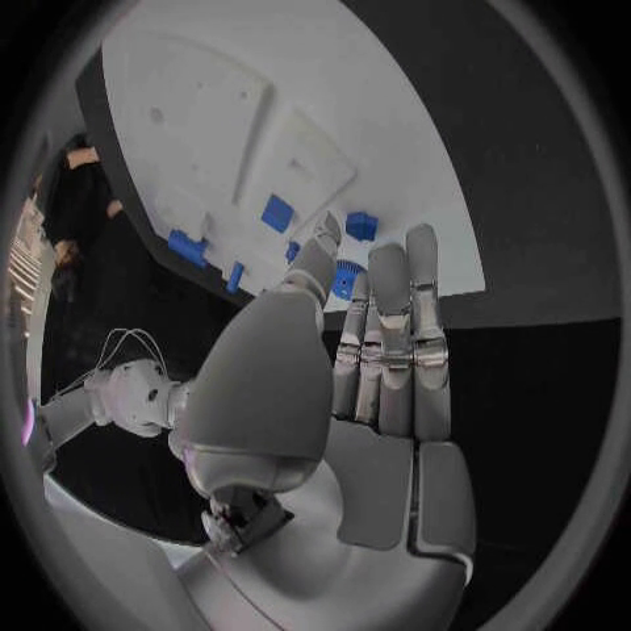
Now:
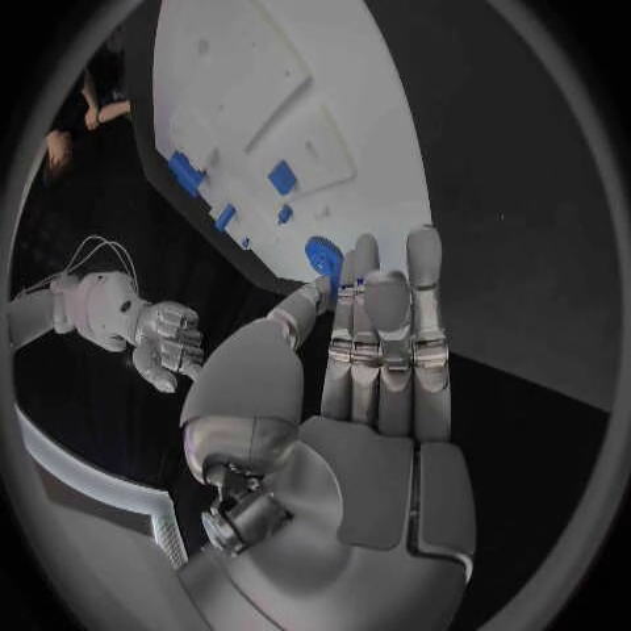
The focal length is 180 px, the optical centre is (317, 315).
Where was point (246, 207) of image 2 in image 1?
[252, 258]
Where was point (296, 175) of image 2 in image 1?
[291, 204]
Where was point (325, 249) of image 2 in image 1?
[345, 271]
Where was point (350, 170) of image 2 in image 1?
[348, 170]
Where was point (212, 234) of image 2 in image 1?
[231, 296]
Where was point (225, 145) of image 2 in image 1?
[213, 204]
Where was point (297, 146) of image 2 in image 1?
[282, 171]
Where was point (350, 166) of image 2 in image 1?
[347, 165]
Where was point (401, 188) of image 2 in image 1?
[413, 165]
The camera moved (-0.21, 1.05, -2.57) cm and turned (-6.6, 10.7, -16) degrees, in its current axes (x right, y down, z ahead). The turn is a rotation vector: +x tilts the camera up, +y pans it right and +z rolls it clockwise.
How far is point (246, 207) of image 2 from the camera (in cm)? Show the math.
In image 1: (252, 258)
Lens distortion: too large to triangulate
Depth: about 24.0 cm
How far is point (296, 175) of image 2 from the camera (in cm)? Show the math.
In image 1: (291, 204)
Lens distortion: too large to triangulate
Depth: about 14.3 cm
